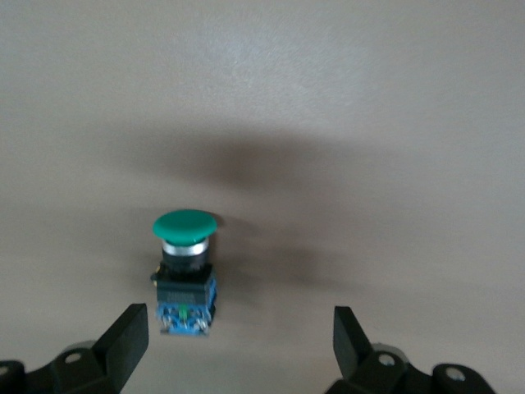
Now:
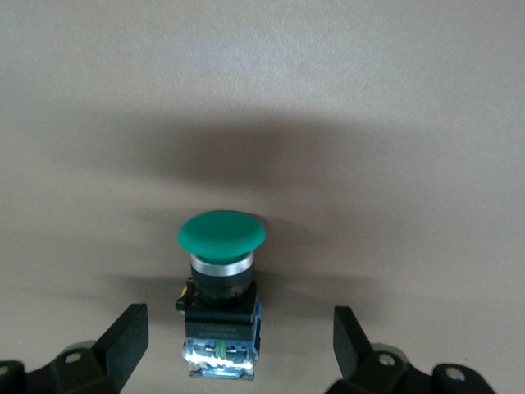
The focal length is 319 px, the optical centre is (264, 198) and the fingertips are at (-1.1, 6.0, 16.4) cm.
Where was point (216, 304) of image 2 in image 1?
[179, 276]
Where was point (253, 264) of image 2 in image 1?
[208, 248]
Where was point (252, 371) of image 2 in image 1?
[207, 330]
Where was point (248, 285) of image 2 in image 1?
[203, 263]
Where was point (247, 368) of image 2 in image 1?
[203, 327]
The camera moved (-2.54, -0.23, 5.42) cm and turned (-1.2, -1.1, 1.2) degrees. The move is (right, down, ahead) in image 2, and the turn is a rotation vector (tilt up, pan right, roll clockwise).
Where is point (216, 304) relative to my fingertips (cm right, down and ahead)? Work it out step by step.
In image 1: (179, 276)
Lens distortion: small
With the camera's turn undone = (179, 276) rotated by (1.2, 1.1, -1.2) degrees = (187, 270)
Shift in y = 270 - 304 = -34 px
Pixels from centre = 270 - 198 = 72 px
Depth = (focal length × move down - pixels from centre × move ahead) / shift = (319 × (-0.23) - 72 × 5.42) / (-34) = (-73.37 - 390.24) / (-34) = -463.61 / (-34) = 13.6 cm
Right of the camera = (x - centre x) × depth / focal length = (216 - 264) × 13.6 / 319 = -2.0 cm
Down from the camera = (y - centre y) × depth / focal length = (304 - 198) × 13.6 / 319 = 4.5 cm
From the fingertips = (right, down, depth) - fingertips = (-2.0, 4.5, 13.6) - (-1.1, 6.0, 16.4) = (-0.9, -1.5, -2.8) cm
Between the fingers? maybe
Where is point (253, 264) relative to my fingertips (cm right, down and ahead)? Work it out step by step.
In image 1: (208, 248)
Lens distortion: small
With the camera's turn undone = (208, 248) rotated by (1.2, 1.1, -1.2) degrees = (215, 242)
Shift in x = 215 - 253 = -38 px
Pixels from centre = 215 - 264 = -49 px
Depth = (focal length × move right - pixels from centre × move ahead) / shift = (319 × (-2.54) - (-49) × 5.42) / (-38) = (-810.26 - (-265.58)) / (-38) = -544.68 / (-38) = 14.3 cm
Right of the camera = (x - centre x) × depth / focal length = (253 - 264) × 14.3 / 319 = -0.5 cm
Down from the camera = (y - centre y) × depth / focal length = (264 - 198) × 14.3 / 319 = 3.0 cm
From the fingertips = (right, down, depth) - fingertips = (-0.5, 3.0, 14.3) - (-1.1, 6.0, 16.4) = (0.6, -3.0, -2.1) cm
Between the fingers? no
